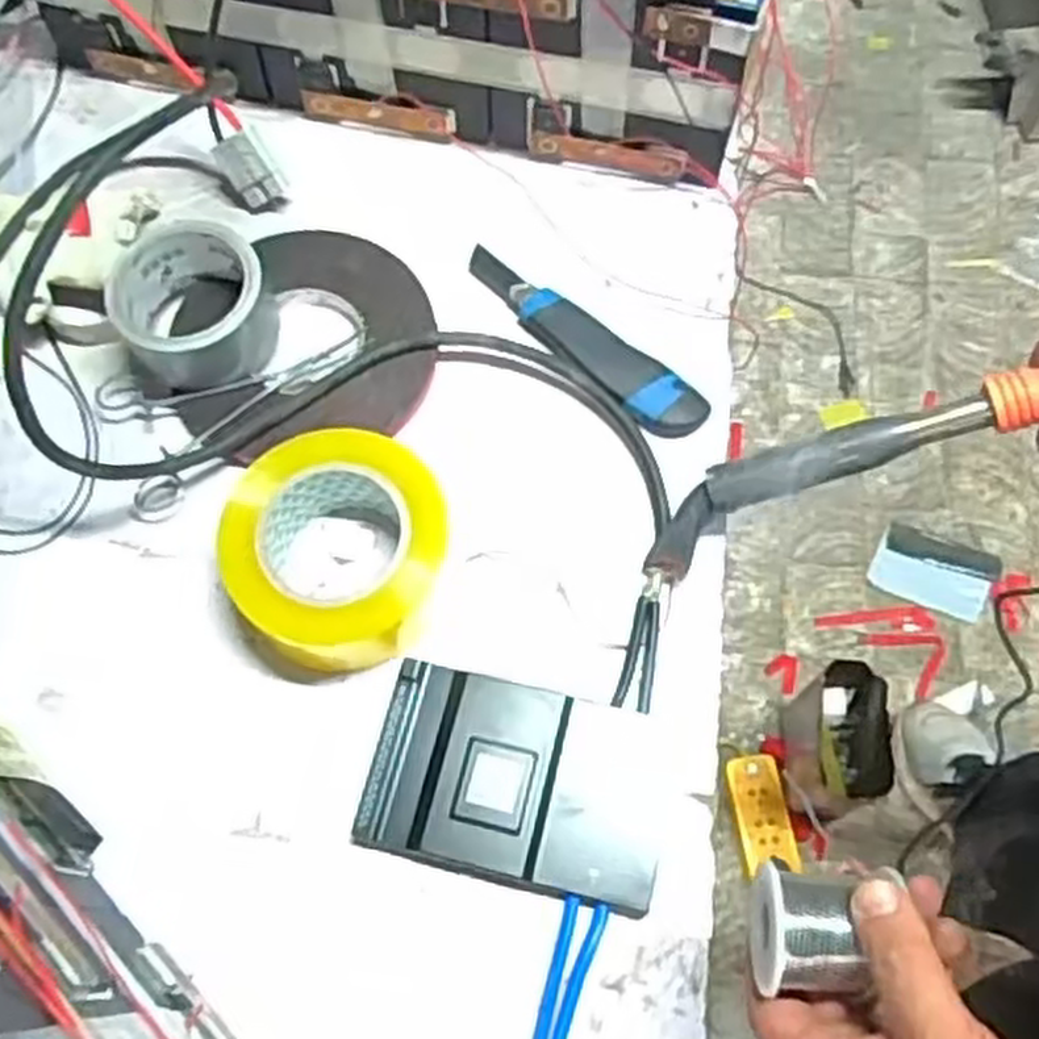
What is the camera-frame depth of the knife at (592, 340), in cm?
67.4
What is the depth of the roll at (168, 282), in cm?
65.4
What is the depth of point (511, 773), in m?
0.552
